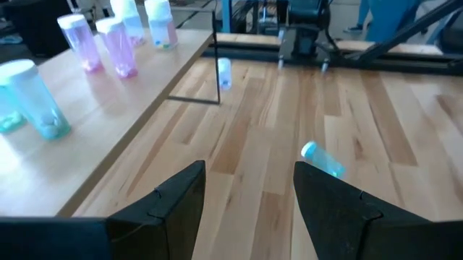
Tell me the sideways offset of the pink bottle at pixel (73,24) relative to the end effector. -> 18.7 centimetres left
Work out whether, in its camera frame, the gripper shifts up or down to point straight at the pink bottle at pixel (73,24). -> Up
What's the forward offset of the pink bottle at pixel (73,24) from the fingertips along the tool axis? -> 18.3 centimetres
